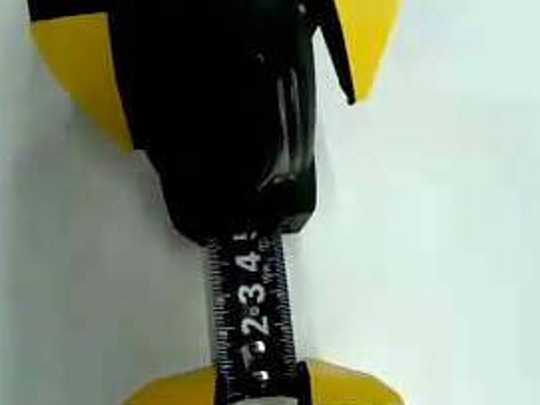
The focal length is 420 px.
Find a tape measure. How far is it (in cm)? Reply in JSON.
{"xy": [254, 350], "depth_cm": 11.6}
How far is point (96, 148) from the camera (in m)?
0.158
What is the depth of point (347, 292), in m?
0.133
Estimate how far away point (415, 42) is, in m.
0.170
